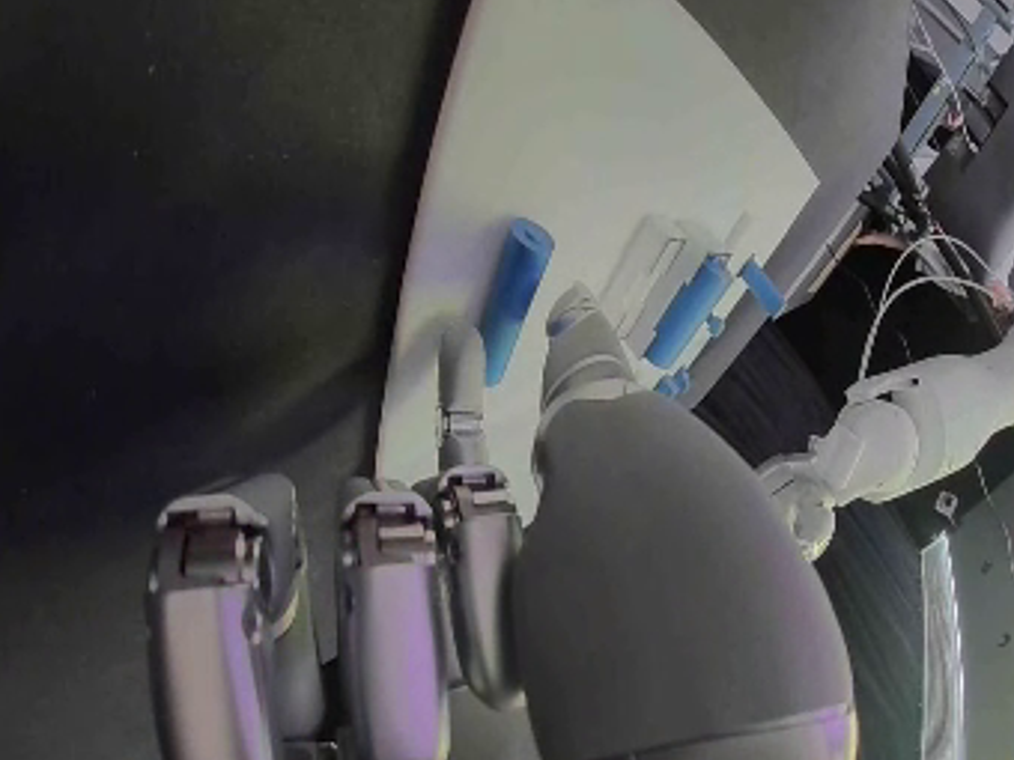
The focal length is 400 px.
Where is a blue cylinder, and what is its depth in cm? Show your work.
Pixel: (693, 305)
Edge pixels: (650, 362), (723, 264)
Apparent span = √((723 − 650)² + (362 − 264)²) = 122 px
Physical span ≈ 5.9 cm
Distance = focal length × physical span / apparent span = 400 × 5.9 / 122 = 19.3 cm
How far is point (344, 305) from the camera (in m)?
0.10
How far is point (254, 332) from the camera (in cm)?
8.5
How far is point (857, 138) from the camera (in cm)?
28.5
